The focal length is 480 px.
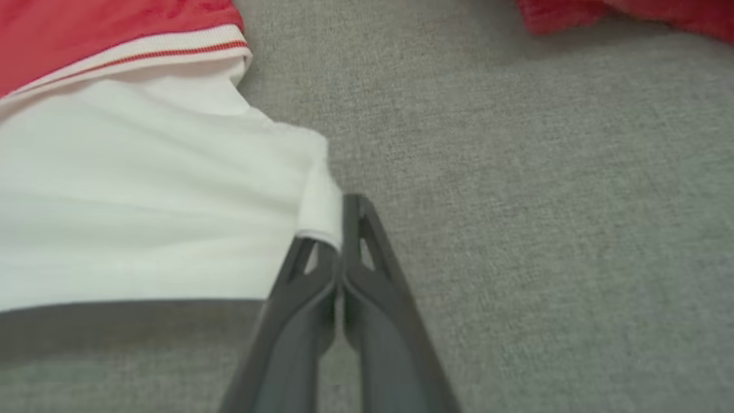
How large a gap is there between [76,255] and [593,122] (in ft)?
0.53

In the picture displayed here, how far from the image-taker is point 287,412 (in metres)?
0.06

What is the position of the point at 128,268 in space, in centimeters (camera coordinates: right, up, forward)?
(-6.2, -1.6, 12.1)

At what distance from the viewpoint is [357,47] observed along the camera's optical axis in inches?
7.23

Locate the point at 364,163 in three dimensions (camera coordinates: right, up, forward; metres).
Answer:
(-0.001, 0.014, 0.155)

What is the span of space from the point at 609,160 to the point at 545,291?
1.96 inches

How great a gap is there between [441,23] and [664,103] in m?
0.08

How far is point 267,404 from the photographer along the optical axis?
0.06 meters

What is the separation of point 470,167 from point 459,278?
3.7cm

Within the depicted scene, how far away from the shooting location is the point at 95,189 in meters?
0.13

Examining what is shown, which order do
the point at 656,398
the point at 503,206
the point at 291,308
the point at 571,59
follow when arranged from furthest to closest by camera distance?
1. the point at 571,59
2. the point at 503,206
3. the point at 656,398
4. the point at 291,308

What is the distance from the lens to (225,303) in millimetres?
134

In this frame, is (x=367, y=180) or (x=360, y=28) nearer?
(x=367, y=180)

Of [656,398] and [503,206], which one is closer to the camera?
[656,398]

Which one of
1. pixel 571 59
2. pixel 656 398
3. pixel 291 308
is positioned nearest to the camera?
pixel 291 308

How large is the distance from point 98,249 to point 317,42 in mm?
112

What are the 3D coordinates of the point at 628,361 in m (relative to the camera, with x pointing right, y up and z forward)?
(0.062, -0.037, 0.122)

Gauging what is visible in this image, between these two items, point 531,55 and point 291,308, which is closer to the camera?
point 291,308

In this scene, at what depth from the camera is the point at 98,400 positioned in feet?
0.40

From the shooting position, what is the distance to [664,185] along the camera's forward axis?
147mm

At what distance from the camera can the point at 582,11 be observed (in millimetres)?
171

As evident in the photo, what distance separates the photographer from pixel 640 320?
0.13 m
